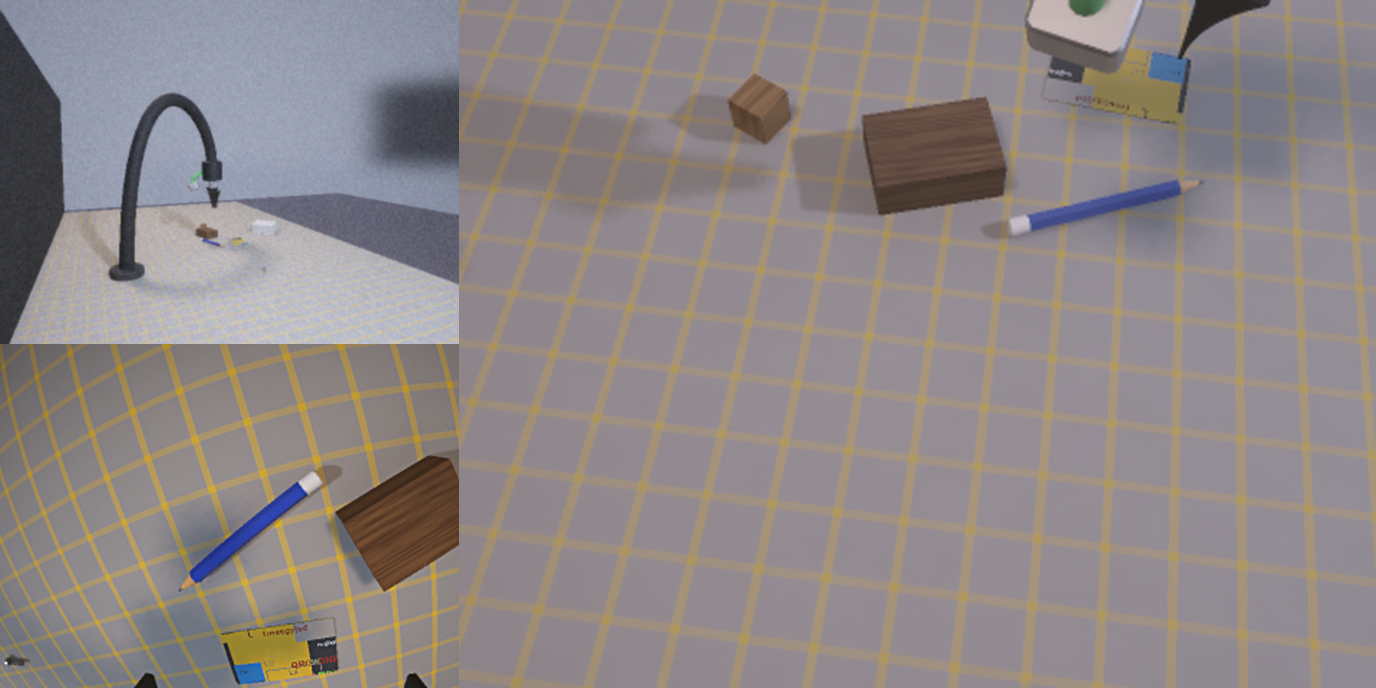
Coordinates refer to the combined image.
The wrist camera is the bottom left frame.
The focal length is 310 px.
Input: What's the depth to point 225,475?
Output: 0.193 m
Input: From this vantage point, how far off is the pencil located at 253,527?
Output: 0.188 m
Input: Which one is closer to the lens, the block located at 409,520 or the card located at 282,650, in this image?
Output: The block
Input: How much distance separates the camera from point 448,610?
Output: 0.189 m
